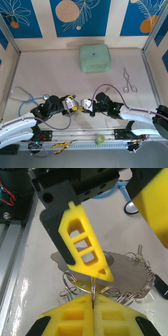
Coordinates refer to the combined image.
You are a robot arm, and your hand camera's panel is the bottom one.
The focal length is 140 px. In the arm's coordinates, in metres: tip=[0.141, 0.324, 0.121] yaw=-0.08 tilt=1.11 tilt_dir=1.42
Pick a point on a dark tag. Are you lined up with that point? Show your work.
Dark tag: at (163, 287)
Where the gripper would land if it went straight down: (79, 326)
Offset right in the image ≈ 0.131 m
Offset up in the image ≈ 0.059 m
Image right, in the arm's axes = (cos(yaw), sin(yaw)) = (cos(-0.08), sin(-0.08)) = (0.997, -0.080)
Image up, in the arm's axes = (-sin(yaw), cos(yaw)) = (0.080, 0.997)
Move = offset right × image right + offset up × image up = 0.131 × (0.997, -0.080) + 0.059 × (0.080, 0.997) = (0.135, 0.048) m
New position = tip + move = (0.141, 0.324) + (0.135, 0.048) = (0.276, 0.372) m
Distance to move = √(0.135² + 0.048²) = 0.143 m
Lined up (within 0.02 m)? 0.143 ≥ 0.02, so no
